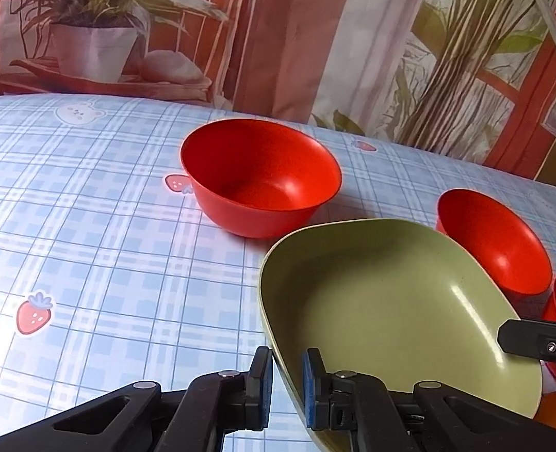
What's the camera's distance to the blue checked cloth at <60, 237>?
23.9 centimeters

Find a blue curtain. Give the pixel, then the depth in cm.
This image doesn't seem to have a blue curtain in it.

